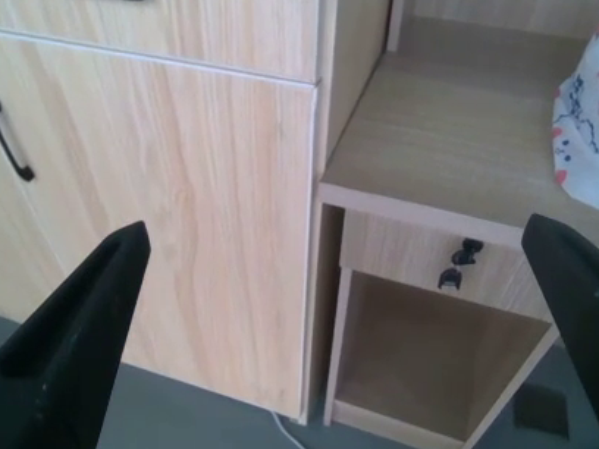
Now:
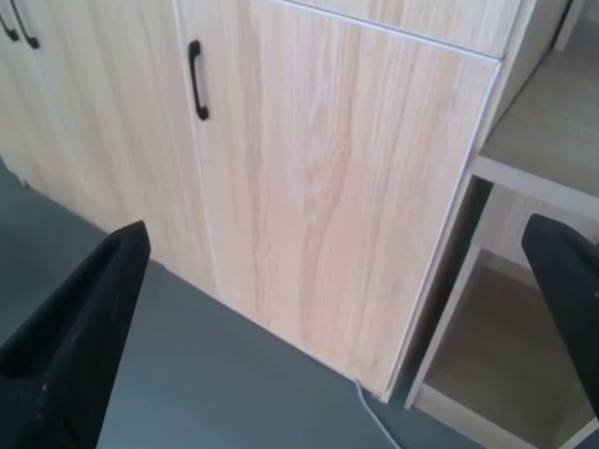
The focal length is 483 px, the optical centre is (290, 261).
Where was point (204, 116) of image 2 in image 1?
[29, 176]
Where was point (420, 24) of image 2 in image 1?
[224, 56]
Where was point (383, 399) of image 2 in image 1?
[302, 422]
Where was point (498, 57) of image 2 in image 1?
[312, 83]
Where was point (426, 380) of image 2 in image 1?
[337, 396]
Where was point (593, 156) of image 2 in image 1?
[435, 162]
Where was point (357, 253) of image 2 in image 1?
[232, 292]
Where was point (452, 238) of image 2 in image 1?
[322, 262]
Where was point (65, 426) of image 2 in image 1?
on the gripper
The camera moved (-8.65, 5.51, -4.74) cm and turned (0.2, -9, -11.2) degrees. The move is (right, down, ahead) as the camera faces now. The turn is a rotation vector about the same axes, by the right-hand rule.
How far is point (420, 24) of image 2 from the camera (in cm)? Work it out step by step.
Match in image 1: (224, 56)
Lens distortion: small
Corrected for the turn = (224, 56) rotated by (-0.2, 9, 11.2) degrees = (340, 57)
Shift in x = 340 - 420 = -80 px
Pixels from centre = 340 - 290 = 50 px
Depth = (focal length × move right - pixels from centre × move ahead) / shift = (483 × (-8.65) - 50 × (-4.74)) / (-80) = (-4177.95 - (-237)) / (-80) = -3940.95 / (-80) = 49.3 cm
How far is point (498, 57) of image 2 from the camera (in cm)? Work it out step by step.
Match in image 1: (312, 83)
Lens distortion: small
Corrected for the turn = (312, 83) rotated by (-0.2, 9, 11.2) degrees = (424, 96)
Shift in x = 424 - 498 = -74 px
Pixels from centre = 424 - 290 = 134 px
Depth = (focal length × move right - pixels from centre × move ahead) / shift = (483 × (-8.65) - 134 × (-4.74)) / (-74) = (-4177.95 - (-635.16)) / (-74) = -3542.79 / (-74) = 47.9 cm
